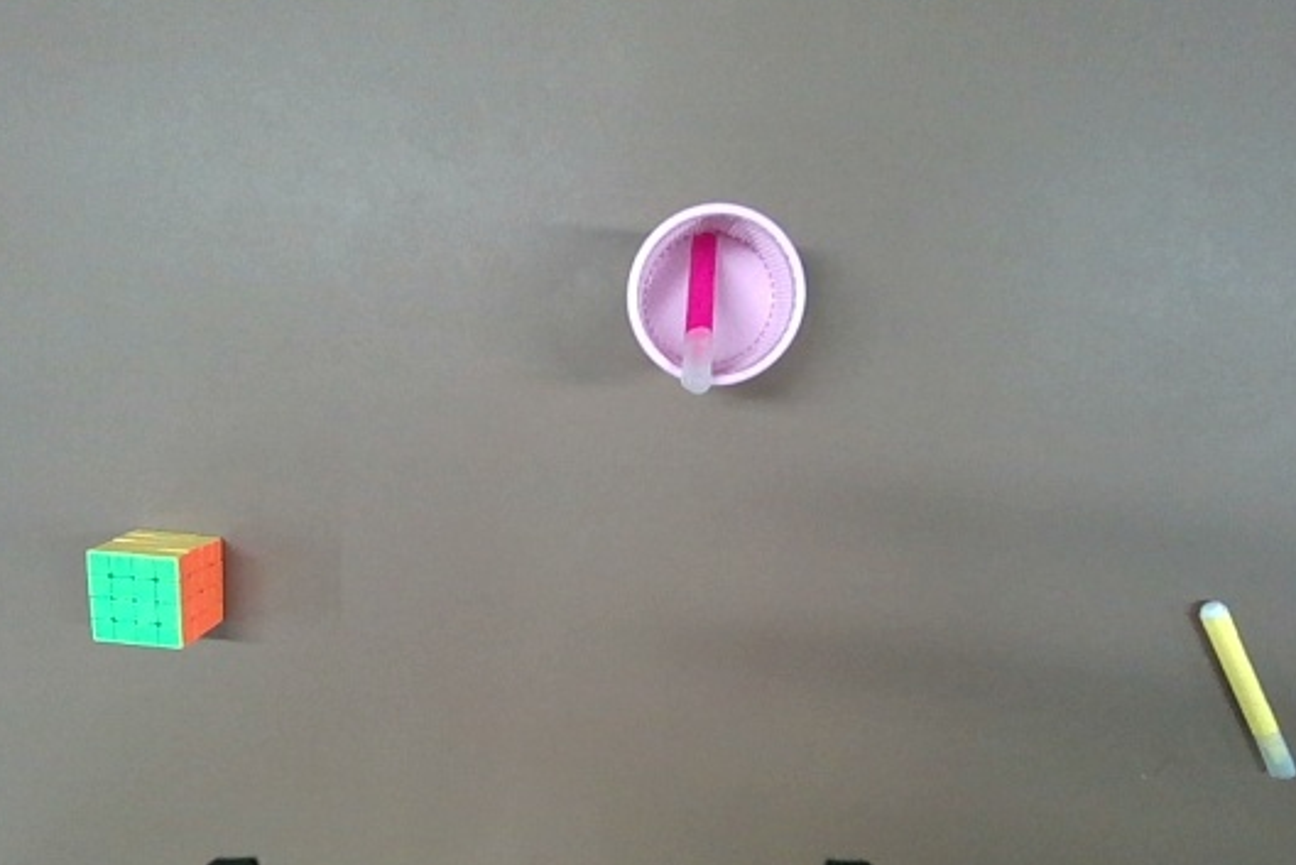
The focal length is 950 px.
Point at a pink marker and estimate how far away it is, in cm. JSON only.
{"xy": [701, 258], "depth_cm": 53.2}
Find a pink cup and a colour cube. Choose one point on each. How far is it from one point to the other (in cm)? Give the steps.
Pink cup: at (760, 283), depth ≈ 56.6 cm
Colour cube: at (158, 581), depth ≈ 58.6 cm
Difference in the image plane ≈ 41.1 cm
Depth difference = 58.6 - 56.6 = 2.0 cm
Straight-line distance = √(difference in the image plane² + depth difference²) = √(41.1² + 2.0²) = 41.1 cm
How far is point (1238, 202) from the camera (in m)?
0.54
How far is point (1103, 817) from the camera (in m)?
0.64
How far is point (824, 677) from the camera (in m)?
0.63
